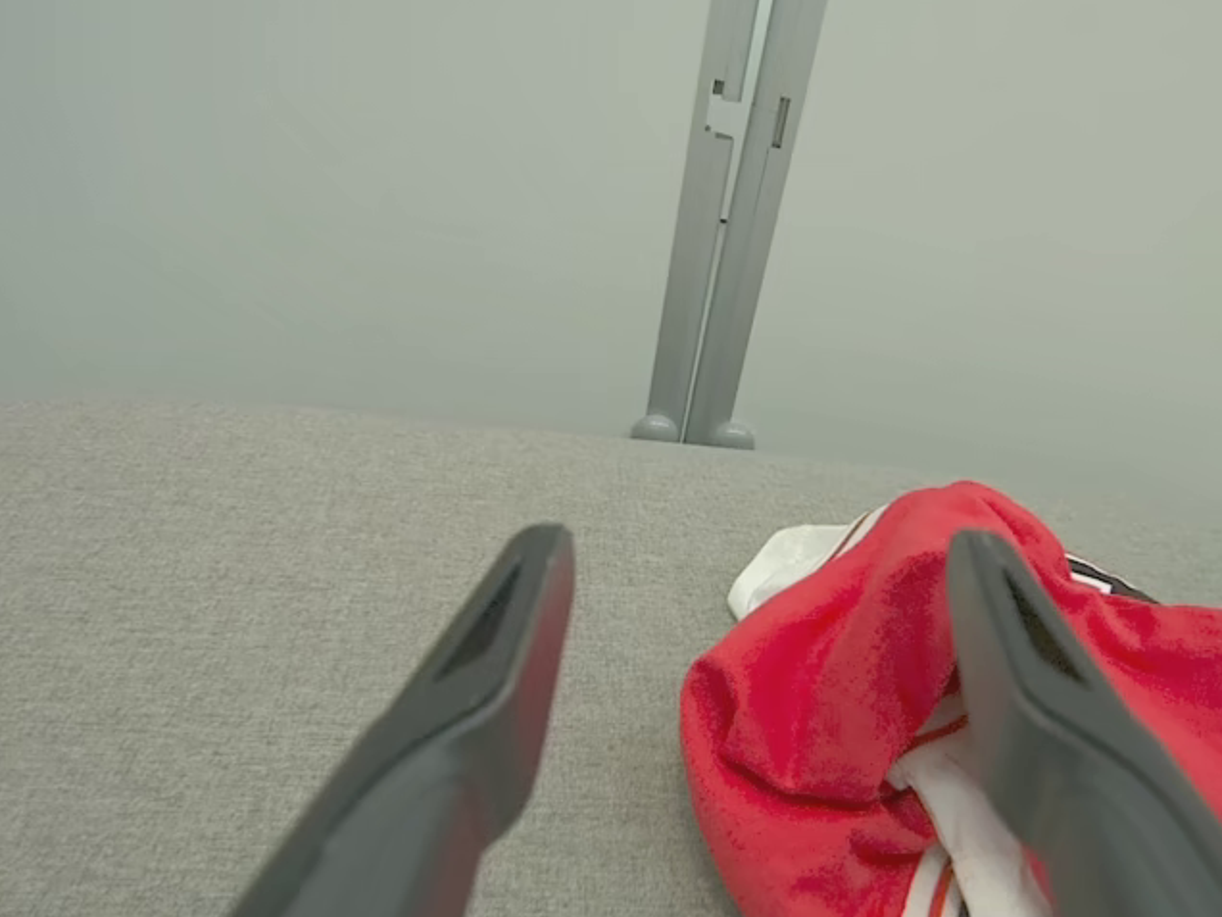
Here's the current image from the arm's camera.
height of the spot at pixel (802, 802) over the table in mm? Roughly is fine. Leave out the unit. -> 30
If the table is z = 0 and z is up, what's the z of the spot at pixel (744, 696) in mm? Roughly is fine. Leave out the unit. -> 48
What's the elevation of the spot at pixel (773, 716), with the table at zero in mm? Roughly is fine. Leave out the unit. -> 44
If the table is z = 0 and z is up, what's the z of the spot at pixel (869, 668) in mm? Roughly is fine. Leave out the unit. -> 65
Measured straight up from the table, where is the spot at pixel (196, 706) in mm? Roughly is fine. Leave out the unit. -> 0
